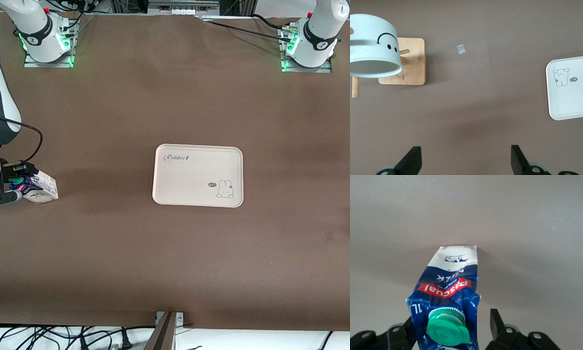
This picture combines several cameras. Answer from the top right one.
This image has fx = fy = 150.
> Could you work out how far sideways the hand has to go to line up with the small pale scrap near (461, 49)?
4.3 cm to the left.
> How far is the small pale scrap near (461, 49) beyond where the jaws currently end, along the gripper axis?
About 38.0 cm.
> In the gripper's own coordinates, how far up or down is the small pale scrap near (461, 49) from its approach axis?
17.5 cm up.
